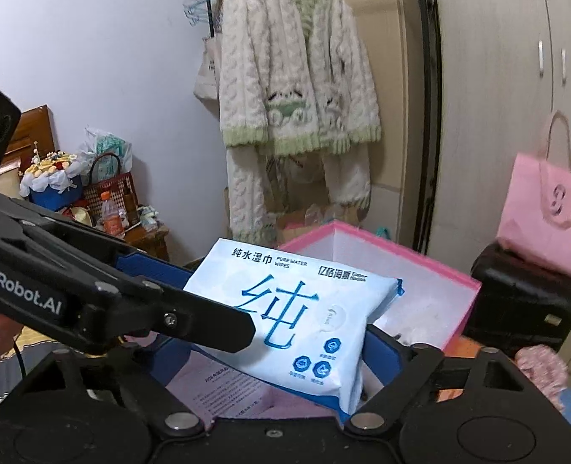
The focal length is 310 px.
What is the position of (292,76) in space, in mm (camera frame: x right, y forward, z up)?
(22, 839, 454)

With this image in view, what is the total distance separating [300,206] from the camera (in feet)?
5.017

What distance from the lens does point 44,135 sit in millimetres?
910

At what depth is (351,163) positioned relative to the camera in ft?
3.841

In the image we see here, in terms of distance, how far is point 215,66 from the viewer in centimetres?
116.4

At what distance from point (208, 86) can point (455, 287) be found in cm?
129.8

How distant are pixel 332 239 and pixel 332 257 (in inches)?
1.10

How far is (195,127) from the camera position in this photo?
1388 mm

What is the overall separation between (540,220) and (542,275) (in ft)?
0.481

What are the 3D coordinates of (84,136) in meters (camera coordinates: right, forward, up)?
(-0.818, 1.061, 0.415)

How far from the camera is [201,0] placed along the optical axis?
97.1cm

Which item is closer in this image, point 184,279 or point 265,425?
point 265,425

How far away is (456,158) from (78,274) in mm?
1018

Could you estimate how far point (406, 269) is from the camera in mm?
339

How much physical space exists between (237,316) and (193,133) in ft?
4.679

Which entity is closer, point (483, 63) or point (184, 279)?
point (184, 279)

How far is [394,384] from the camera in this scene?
69mm

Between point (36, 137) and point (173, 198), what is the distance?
2.357ft

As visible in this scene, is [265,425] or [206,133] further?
[206,133]

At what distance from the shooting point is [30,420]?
40 millimetres

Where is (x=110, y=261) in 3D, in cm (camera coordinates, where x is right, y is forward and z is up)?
(-10.2, 16.3, -1.5)

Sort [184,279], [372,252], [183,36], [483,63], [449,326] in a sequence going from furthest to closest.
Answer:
[183,36] > [483,63] > [372,252] > [449,326] > [184,279]

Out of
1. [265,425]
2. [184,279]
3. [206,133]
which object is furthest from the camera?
[206,133]
